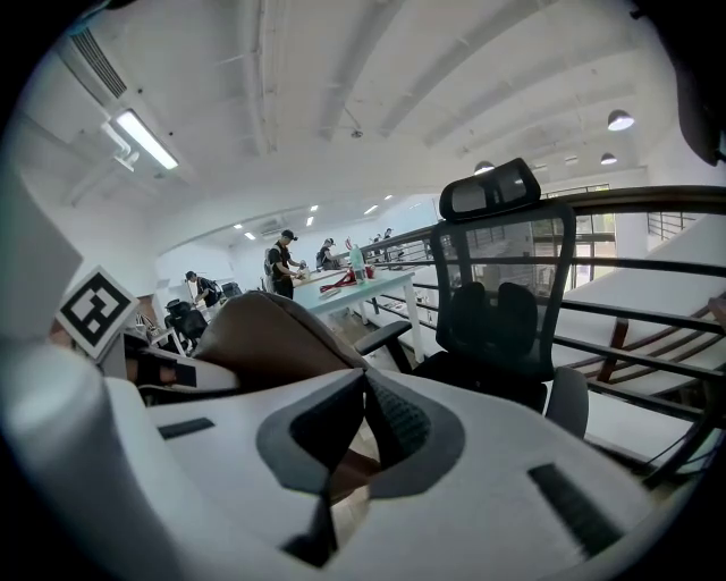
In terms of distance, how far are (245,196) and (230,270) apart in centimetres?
300.9

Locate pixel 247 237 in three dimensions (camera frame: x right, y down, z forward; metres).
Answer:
(-3.578, -1.480, 4.550)

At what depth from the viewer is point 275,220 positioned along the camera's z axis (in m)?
4.486

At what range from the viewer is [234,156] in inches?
85.74

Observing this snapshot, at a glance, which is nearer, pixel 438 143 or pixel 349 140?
pixel 349 140

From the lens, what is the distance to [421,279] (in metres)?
1.275

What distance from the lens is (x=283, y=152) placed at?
255.0 centimetres

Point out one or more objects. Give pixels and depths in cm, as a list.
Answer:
- chair (505, 308): 45.4 cm

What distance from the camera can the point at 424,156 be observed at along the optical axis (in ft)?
11.884

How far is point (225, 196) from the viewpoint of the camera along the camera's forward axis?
2.351 meters

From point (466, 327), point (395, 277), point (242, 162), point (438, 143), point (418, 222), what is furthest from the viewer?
point (418, 222)

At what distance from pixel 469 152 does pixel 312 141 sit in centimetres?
385.6

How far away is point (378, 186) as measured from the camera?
11.440 feet

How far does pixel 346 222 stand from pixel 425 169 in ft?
9.168

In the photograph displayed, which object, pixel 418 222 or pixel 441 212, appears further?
pixel 418 222

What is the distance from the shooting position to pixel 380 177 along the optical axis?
11.301ft

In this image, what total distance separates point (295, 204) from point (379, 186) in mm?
1865

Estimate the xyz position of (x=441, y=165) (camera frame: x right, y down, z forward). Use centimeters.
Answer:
(209.6, -328.2, 384.1)
